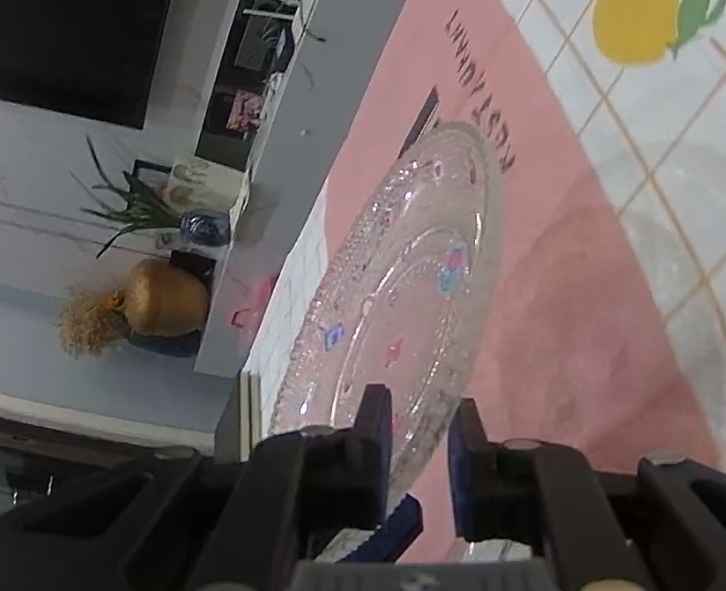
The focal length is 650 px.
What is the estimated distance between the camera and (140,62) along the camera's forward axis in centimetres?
180.7

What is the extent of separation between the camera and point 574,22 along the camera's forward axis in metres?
0.26

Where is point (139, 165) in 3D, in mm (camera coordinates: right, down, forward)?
(-785, -442, 2195)

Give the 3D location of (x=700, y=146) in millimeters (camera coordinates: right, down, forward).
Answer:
(103, -45, 180)

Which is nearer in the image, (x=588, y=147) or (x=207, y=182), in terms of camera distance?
(x=588, y=147)

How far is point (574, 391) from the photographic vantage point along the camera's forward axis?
0.22 meters

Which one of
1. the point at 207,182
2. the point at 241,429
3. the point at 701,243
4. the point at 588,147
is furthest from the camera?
the point at 207,182

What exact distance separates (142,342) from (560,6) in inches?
102.84

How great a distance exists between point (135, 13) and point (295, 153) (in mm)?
635

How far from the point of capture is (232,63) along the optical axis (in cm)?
194.6

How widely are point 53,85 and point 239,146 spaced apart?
674 mm

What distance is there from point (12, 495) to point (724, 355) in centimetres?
340.3

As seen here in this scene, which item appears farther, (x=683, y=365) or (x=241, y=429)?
(x=241, y=429)

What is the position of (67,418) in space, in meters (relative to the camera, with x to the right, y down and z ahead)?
(-1.247, 0.526, 2.564)

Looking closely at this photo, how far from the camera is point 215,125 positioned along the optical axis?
6.931ft

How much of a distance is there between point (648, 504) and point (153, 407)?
287.1cm

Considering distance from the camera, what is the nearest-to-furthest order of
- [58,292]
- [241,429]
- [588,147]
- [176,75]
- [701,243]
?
[701,243] < [588,147] < [241,429] < [176,75] < [58,292]

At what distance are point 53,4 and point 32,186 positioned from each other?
80.1 cm

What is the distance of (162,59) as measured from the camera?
1.90 m

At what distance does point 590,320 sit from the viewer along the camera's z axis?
0.725ft

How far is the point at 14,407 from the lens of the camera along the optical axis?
2.50 meters

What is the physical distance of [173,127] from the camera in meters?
2.10

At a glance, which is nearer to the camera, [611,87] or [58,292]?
[611,87]
